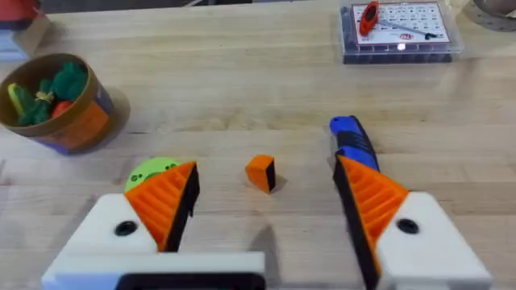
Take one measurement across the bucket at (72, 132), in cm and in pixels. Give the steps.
Actual size: about 14.9 cm
Edge pixels: (56, 54), (56, 150)
Size in pixels = 150 - 54 = 96 px
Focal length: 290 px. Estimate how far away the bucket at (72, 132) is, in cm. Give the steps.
Distance from the camera = focal length * actual size / size in pixels = 290 * 14.9 / 96 = 45.0 cm
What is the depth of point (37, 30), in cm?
60.5
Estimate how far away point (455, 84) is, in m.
0.488
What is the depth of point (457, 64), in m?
0.506
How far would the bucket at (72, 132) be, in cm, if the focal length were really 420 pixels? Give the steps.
Distance from the camera = focal length * actual size / size in pixels = 420 * 14.9 / 96 = 65.2 cm
